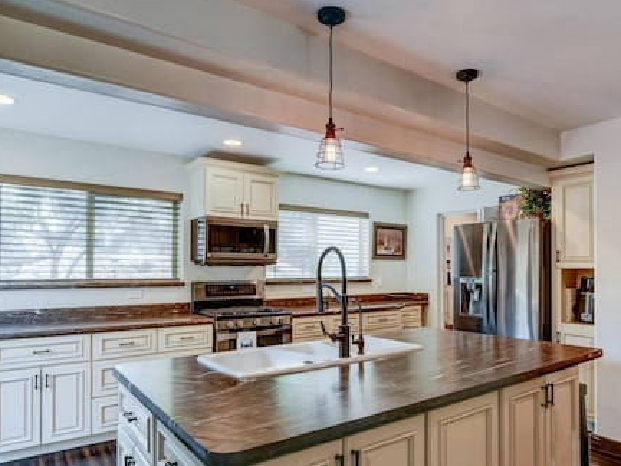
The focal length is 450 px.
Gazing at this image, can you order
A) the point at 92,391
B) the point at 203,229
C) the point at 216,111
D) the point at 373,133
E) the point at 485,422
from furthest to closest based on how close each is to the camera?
the point at 203,229 → the point at 92,391 → the point at 373,133 → the point at 216,111 → the point at 485,422

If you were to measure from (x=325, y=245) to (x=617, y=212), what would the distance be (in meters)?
3.12

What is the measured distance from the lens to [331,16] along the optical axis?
194 cm

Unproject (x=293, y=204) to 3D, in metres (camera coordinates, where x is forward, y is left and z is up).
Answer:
(5.10, 0.17, 0.31)

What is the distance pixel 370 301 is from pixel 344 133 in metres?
3.31

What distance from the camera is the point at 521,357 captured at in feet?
6.98

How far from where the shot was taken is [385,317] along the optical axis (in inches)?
198

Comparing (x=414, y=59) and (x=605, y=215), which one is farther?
(x=605, y=215)

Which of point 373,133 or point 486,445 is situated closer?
point 486,445

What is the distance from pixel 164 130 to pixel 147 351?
5.67ft

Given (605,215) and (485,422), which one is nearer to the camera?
(485,422)

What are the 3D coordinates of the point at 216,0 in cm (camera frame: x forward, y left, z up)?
(188, 37, 93)

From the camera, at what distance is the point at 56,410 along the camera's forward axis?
3.31 metres

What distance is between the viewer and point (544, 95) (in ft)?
9.03

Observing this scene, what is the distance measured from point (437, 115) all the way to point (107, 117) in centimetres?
230

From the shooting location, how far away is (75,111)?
10.6ft

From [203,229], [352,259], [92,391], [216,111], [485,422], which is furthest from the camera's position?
[352,259]

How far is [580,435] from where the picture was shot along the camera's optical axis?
2.30 m

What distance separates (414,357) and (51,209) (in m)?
3.26

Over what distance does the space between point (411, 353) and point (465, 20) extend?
1581mm

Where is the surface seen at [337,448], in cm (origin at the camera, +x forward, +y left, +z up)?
(131, -8, -64)

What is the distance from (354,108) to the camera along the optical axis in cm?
256

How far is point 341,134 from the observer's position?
102 inches
